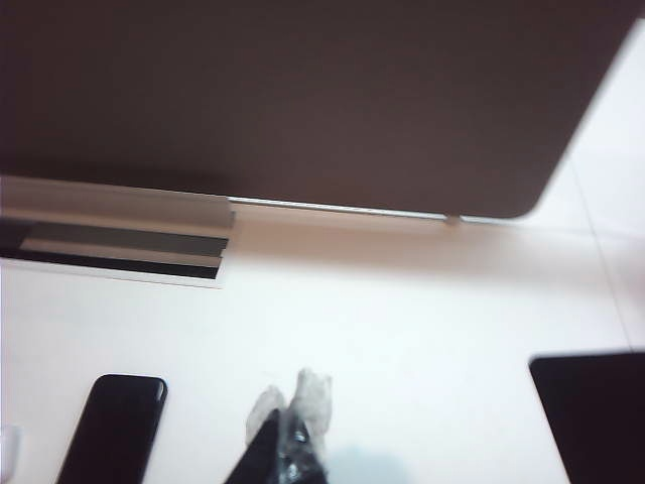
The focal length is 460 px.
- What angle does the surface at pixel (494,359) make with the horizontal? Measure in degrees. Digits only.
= 0
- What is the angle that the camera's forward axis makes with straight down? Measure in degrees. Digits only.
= 39
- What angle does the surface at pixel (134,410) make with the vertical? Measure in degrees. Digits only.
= 89
